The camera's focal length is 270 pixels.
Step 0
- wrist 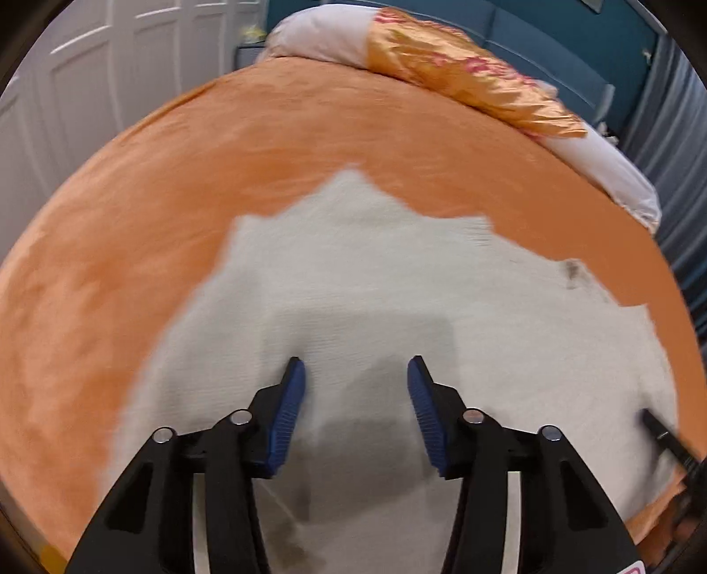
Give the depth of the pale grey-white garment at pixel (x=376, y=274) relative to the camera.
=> I'd estimate 16.8 cm.
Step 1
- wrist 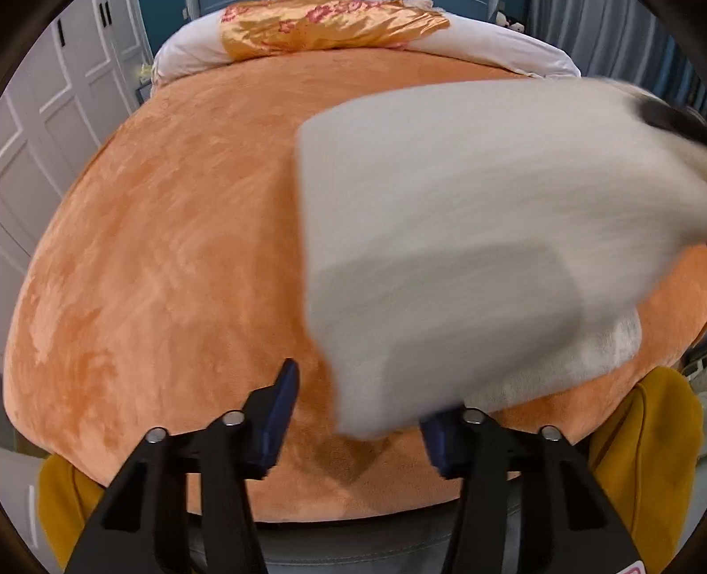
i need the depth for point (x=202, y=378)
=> Looks like 15.9 cm.
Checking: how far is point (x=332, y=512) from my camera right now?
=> Around 12.5 cm.
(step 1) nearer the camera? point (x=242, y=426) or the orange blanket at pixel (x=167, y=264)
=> The nearer one is point (x=242, y=426).
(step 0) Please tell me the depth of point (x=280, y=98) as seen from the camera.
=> Around 36.9 cm.
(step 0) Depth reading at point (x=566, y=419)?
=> It's 13.2 cm away.
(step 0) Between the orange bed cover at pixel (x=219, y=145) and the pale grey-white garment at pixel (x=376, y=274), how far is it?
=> Straight line: 23.4 cm.
